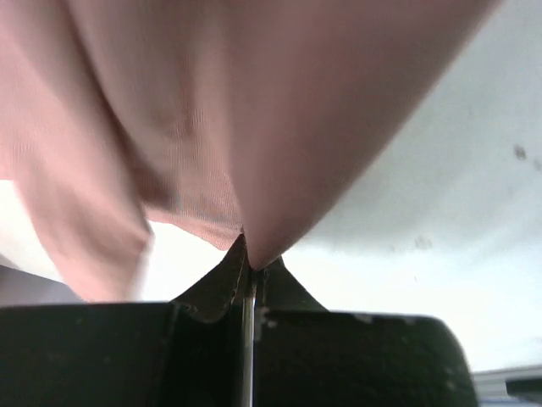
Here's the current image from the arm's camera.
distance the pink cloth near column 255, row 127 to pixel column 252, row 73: 0.018 meters
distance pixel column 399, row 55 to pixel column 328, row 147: 0.032 meters
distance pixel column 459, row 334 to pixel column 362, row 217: 0.136 meters
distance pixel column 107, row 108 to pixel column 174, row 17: 0.046 meters
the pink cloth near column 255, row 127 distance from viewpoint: 0.100 meters
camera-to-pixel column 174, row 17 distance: 0.079 meters
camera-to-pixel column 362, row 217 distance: 0.125 meters
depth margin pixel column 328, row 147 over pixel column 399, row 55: 0.026 meters
